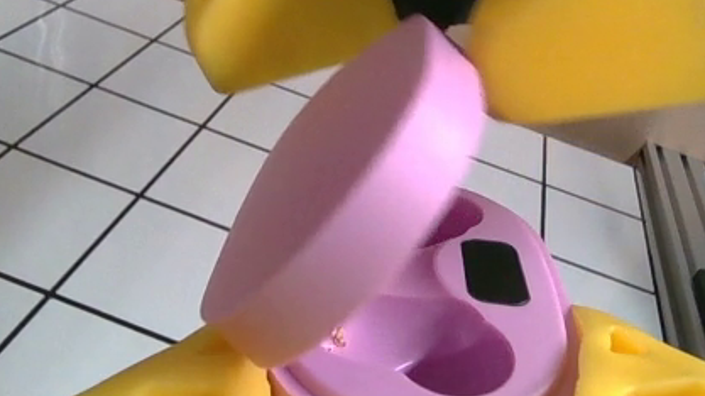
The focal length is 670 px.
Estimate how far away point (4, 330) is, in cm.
36.3
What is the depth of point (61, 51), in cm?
59.0
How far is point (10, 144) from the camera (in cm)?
48.0
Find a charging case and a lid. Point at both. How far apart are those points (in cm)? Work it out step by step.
Charging case: pixel (431, 373), depth ≈ 7.8 cm
Lid: pixel (347, 170), depth ≈ 6.7 cm
Offset in the image plane ≈ 2.6 cm
Depth offset = 7.8 - 6.7 = 1.1 cm
Straight-line distance = √(offset in the image plane² + depth offset²) = √(2.6² + 1.1²) = 2.8 cm
